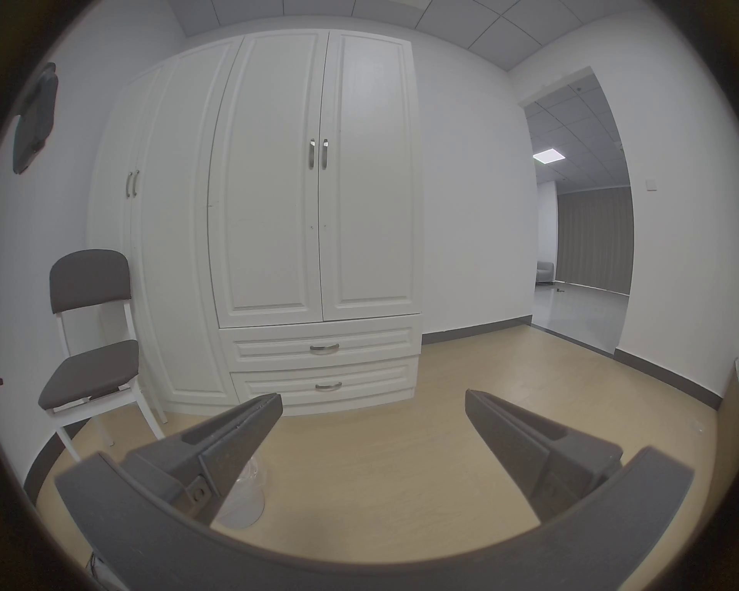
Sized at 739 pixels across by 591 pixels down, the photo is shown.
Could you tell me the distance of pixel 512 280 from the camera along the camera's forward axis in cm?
161.2

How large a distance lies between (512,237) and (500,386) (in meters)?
1.305

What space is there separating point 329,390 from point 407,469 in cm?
42.9

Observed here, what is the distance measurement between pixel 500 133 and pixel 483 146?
34.0 cm

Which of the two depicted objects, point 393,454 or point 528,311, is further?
point 528,311

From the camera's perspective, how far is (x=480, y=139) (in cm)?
126.5

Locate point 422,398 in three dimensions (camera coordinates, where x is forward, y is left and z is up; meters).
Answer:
(0.915, -0.267, -0.510)

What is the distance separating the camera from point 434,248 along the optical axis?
135.8 cm

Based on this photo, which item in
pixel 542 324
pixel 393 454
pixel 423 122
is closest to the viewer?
pixel 393 454

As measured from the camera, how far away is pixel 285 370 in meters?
0.721

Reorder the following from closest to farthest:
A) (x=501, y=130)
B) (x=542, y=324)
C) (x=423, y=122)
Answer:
(x=423, y=122) → (x=501, y=130) → (x=542, y=324)

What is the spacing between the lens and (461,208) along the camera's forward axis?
134.4 cm

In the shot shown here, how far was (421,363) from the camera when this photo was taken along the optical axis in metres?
1.233

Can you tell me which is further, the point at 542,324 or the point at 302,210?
the point at 542,324

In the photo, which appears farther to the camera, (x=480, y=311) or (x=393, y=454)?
(x=480, y=311)

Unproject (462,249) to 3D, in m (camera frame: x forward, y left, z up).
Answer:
(1.416, -0.713, 0.349)

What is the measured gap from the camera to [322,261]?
2.240 ft

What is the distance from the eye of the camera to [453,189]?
1.301 metres

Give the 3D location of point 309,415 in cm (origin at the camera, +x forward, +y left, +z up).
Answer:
(80.0, 27.0, -54.1)

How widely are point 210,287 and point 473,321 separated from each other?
1782 mm

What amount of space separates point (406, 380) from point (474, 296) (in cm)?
104.0

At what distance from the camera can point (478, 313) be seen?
158.0 cm

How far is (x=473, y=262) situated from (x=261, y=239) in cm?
146.2
